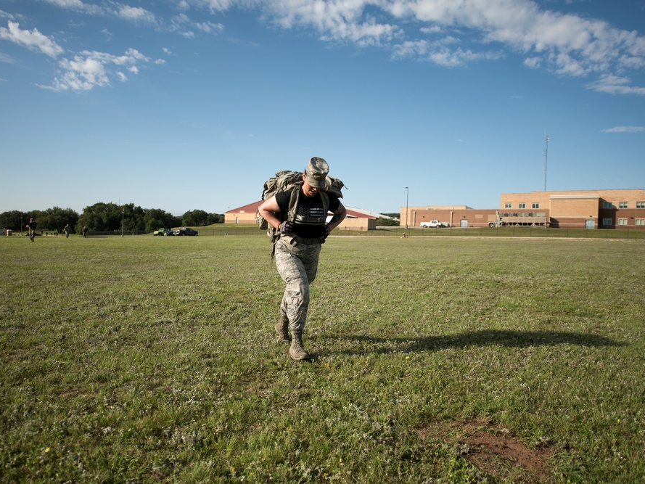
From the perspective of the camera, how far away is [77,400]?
11.9ft

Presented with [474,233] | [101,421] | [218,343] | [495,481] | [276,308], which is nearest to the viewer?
[495,481]

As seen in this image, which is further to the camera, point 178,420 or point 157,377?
point 157,377

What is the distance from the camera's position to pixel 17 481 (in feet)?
8.40

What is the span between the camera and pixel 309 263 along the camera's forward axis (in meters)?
5.56

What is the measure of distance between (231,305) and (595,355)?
6.33 m

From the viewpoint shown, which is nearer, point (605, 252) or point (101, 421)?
point (101, 421)

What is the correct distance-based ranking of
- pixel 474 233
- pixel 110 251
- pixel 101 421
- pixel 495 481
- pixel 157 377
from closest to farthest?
pixel 495 481 < pixel 101 421 < pixel 157 377 < pixel 110 251 < pixel 474 233

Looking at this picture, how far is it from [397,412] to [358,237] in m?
53.5

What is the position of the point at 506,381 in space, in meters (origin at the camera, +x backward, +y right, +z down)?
(-4.39, 2.06, 1.56)

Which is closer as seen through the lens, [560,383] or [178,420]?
[178,420]

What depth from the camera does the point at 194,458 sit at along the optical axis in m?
2.85

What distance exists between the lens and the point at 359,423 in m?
3.40

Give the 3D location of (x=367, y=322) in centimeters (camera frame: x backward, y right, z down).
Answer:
(-693, 80, 144)

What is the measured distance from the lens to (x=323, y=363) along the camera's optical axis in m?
4.88

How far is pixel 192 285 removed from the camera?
10.8 meters

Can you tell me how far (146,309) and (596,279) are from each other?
1390 centimetres

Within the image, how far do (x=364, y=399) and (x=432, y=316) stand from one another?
3915 mm

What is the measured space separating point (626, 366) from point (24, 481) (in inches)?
250

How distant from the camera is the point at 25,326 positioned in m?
6.12

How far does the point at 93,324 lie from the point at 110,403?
3310mm

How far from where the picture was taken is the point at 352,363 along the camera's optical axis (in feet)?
16.1

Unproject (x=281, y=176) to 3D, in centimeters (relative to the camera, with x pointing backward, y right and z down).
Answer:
(-562, -61, -95)
